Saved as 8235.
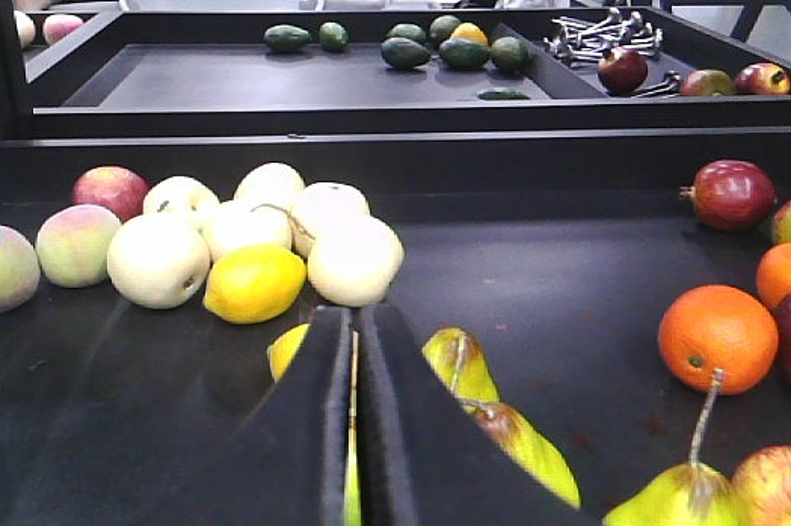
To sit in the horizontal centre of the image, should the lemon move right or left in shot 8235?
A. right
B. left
A
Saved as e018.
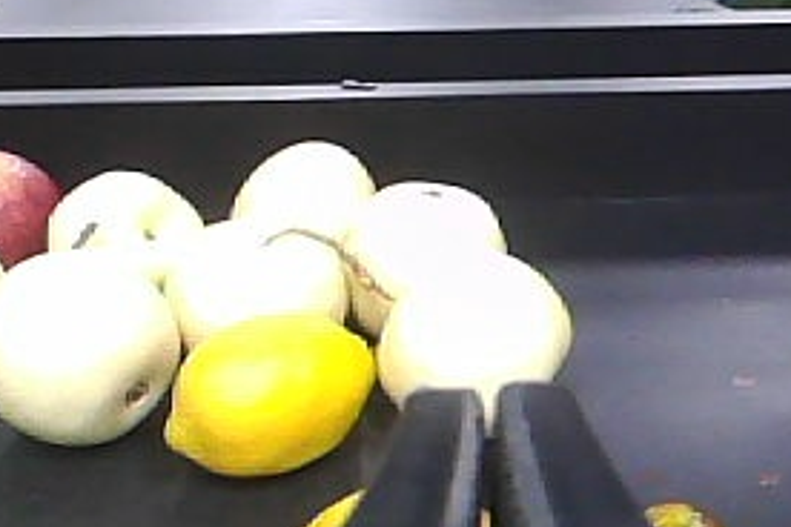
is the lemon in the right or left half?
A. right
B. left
B
